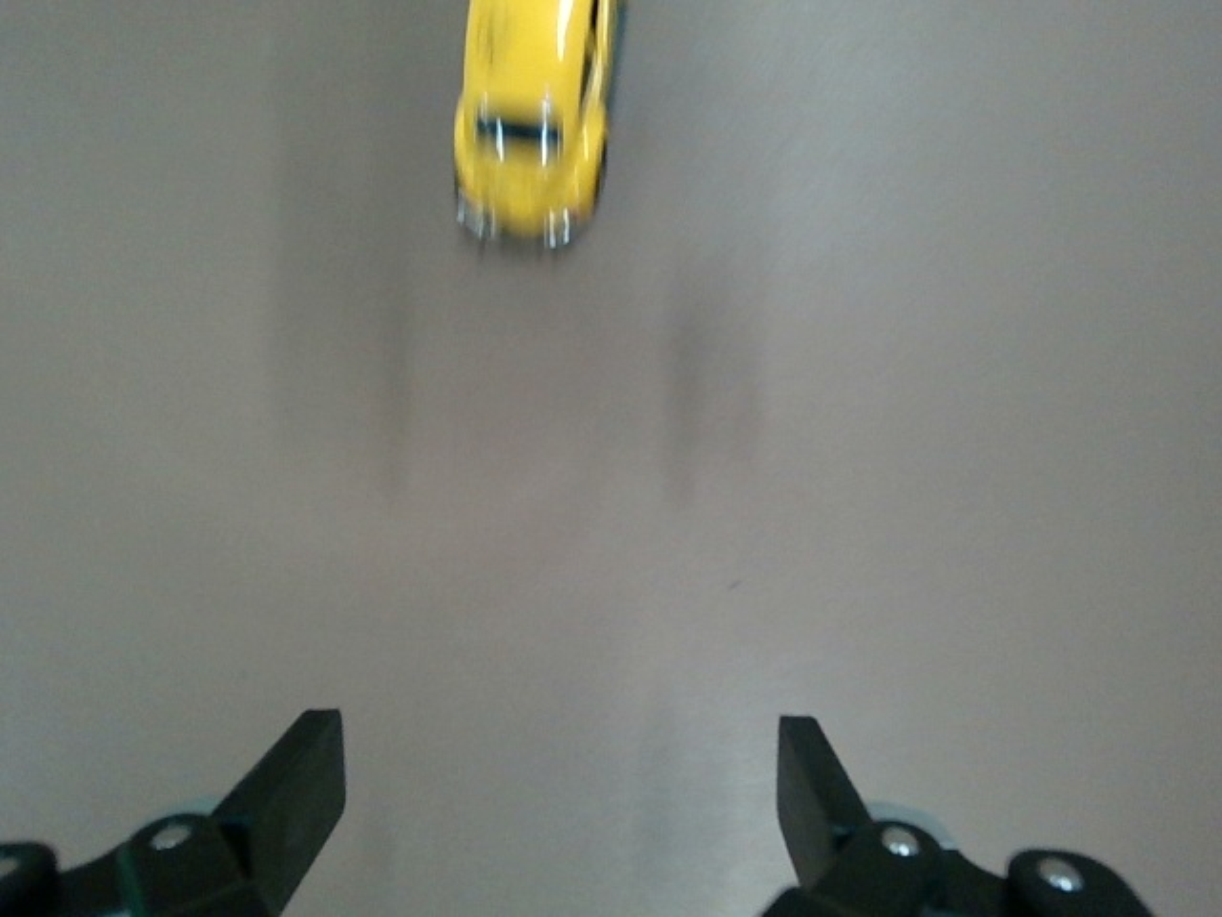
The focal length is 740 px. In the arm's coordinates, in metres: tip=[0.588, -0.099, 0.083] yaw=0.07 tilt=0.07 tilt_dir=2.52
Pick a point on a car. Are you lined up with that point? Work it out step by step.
Car: pixel (533, 121)
Going straight down, the gripper lands at: (594, 621)
Error right in the picture ≈ -0.012 m
Error up in the picture ≈ 0.151 m
Picture right, in the arm's axes = (cos(yaw), sin(yaw)) = (cos(0.07), sin(0.07)) = (0.998, 0.070)
Picture up, in the arm's axes = (-sin(yaw), cos(yaw)) = (-0.070, 0.998)
Move = error right * picture right + error up * picture up = -0.012 * (0.998, 0.070) + 0.151 * (-0.070, 0.998) = (-0.023, 0.150) m
New position = tip + move = (0.588, -0.099) + (-0.023, 0.150) = (0.565, 0.051) m
Length of the move = sqrt((-0.023)^2 + 0.150^2) = 0.152 m
Lined up (within 0.02 m)? 0.152 >= 0.02, so no
